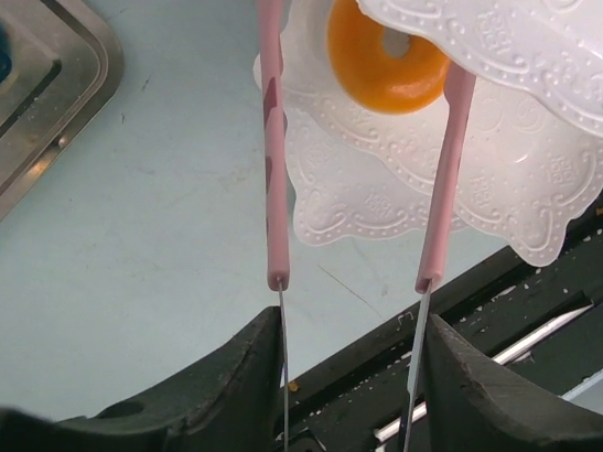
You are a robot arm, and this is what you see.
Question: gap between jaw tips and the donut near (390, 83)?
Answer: 5.3 inches.

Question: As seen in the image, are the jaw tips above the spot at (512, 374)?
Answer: Yes.

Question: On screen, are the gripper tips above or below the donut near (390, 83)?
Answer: Below.

